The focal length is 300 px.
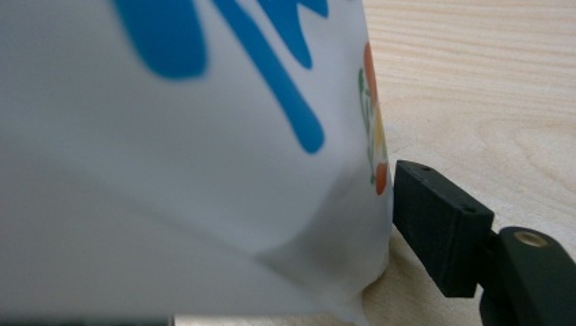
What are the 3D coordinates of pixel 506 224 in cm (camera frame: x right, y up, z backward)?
(8.0, -2.3, -10.7)

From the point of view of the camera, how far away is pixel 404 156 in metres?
0.133

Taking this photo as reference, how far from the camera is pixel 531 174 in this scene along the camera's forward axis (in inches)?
4.43

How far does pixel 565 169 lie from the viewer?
110mm

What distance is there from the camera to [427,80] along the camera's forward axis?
150 millimetres

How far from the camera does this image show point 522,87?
132mm

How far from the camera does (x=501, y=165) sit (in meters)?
0.118

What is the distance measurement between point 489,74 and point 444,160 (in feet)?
0.175

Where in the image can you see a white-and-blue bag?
[189,136]

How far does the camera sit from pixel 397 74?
0.522 ft

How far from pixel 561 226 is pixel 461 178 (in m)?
0.034

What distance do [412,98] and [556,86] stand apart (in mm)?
58

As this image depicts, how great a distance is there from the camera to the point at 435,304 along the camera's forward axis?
0.101 metres

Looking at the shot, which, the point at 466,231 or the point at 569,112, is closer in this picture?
the point at 466,231

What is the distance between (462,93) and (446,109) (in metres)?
0.012

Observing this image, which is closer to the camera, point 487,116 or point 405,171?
point 405,171

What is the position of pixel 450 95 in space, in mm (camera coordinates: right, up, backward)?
(78, 32, -142)

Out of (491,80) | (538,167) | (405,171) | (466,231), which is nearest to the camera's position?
(466,231)
